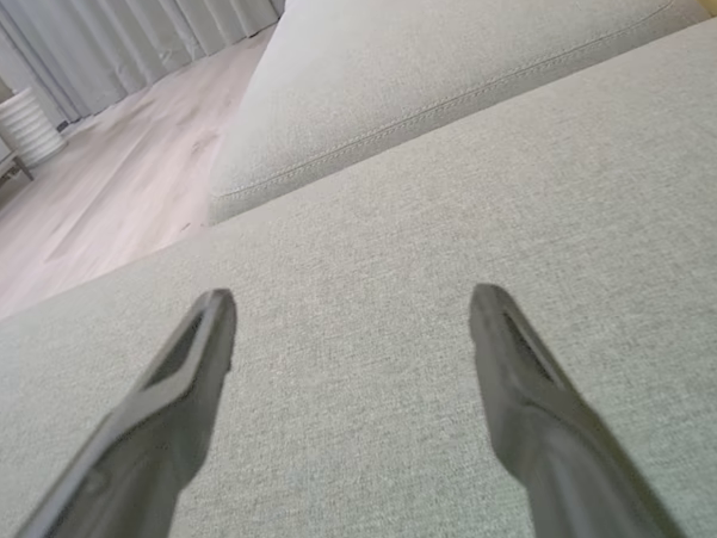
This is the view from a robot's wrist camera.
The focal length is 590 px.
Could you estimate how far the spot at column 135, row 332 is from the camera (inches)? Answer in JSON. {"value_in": 13.9}
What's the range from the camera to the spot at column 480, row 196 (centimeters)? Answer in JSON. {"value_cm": 31.5}
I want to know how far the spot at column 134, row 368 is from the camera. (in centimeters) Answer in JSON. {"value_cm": 32.0}
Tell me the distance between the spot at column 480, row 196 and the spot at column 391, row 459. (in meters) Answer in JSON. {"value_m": 0.160}
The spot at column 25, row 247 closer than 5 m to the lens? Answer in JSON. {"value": true}
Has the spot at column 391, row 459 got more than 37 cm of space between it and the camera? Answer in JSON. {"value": false}
